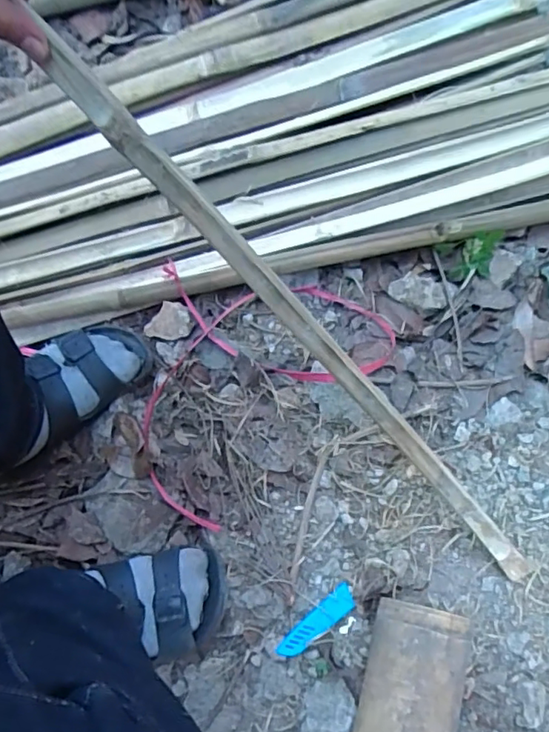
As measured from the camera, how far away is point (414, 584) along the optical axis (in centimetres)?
59.1

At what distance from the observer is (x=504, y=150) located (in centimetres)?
72.4

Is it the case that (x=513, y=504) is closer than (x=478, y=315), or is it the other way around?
(x=513, y=504)

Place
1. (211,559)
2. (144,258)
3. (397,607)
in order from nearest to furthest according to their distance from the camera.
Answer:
(397,607), (211,559), (144,258)

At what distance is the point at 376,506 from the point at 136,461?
279 mm

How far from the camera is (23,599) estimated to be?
455 mm

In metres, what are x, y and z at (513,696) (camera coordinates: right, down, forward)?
(0.241, 0.333, 0.540)

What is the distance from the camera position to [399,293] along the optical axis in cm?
72.5

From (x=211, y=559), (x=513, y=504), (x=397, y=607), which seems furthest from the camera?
(x=513, y=504)

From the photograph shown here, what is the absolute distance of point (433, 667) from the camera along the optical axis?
48.0 cm

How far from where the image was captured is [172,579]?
1.799ft

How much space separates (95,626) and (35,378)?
306 mm

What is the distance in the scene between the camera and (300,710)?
0.539 m

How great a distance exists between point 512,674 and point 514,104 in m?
0.672

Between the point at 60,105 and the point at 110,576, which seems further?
the point at 60,105

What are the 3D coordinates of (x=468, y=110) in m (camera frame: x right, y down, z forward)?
(0.242, -0.317, 0.732)

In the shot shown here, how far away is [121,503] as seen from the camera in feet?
2.063

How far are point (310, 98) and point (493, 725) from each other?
0.744 metres

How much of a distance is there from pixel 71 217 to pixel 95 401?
9.27 inches

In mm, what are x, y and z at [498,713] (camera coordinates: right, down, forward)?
(225, 348, 535)

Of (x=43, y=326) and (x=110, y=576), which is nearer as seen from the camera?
(x=110, y=576)

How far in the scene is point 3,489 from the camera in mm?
642

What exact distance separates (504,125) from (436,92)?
9.5cm
